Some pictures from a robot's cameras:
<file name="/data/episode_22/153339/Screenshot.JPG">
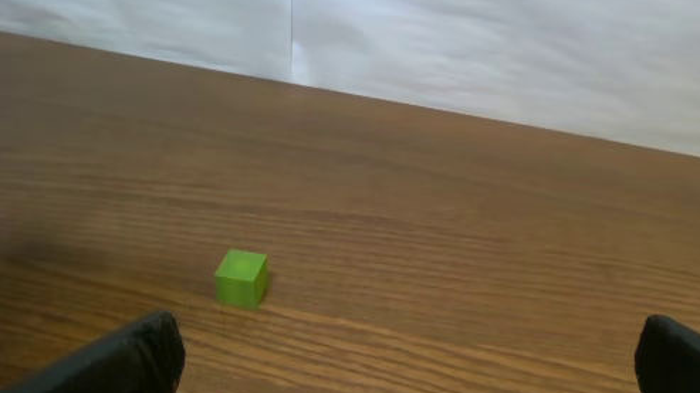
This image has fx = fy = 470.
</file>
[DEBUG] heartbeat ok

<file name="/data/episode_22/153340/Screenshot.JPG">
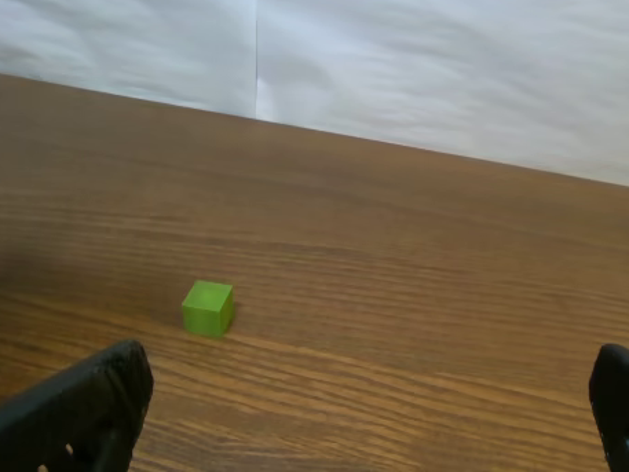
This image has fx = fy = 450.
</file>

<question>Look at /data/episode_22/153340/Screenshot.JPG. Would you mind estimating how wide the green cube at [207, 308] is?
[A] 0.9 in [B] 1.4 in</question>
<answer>B</answer>
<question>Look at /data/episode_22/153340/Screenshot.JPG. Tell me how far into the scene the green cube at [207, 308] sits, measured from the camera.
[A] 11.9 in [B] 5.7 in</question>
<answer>A</answer>
